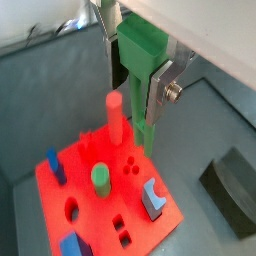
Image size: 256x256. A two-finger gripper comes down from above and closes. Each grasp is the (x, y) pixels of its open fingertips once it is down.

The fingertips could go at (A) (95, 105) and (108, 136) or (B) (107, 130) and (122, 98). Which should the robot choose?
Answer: B

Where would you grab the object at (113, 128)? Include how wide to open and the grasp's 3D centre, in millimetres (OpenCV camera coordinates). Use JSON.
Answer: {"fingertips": [[101, 114], [127, 111]], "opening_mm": 53, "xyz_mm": [-22, -25, 325]}

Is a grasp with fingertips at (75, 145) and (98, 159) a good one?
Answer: Yes

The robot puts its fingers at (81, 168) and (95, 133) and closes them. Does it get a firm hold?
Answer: Yes

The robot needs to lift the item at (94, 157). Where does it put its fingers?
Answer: [[74, 156], [100, 144]]

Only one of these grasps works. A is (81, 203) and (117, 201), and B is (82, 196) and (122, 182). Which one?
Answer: B

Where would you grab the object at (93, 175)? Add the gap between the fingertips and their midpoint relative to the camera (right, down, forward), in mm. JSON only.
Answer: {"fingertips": [[88, 189], [115, 177]], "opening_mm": 54, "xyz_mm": [-45, 80, 310]}

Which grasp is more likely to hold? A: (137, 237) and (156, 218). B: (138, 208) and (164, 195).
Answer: B

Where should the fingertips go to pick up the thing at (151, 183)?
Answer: [[142, 209], [159, 194]]

